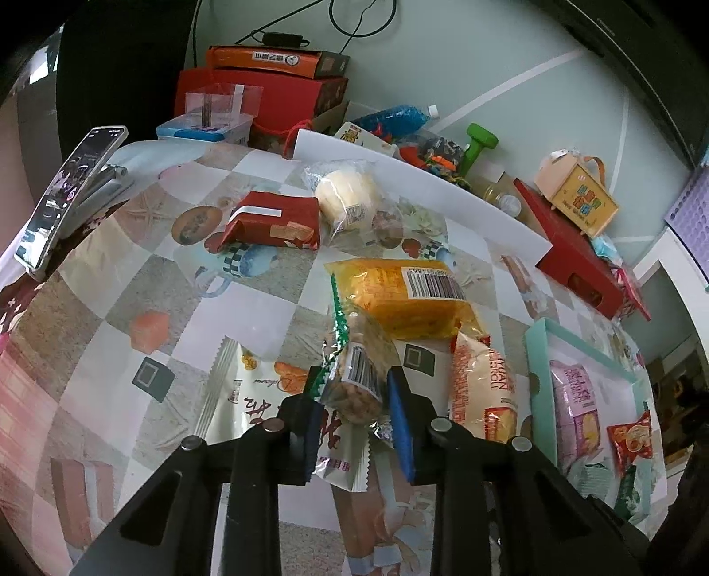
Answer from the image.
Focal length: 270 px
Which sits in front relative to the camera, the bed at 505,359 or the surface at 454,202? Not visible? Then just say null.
null
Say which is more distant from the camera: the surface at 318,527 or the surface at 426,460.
The farther one is the surface at 318,527.
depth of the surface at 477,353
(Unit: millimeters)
I'd estimate 157 millimetres.
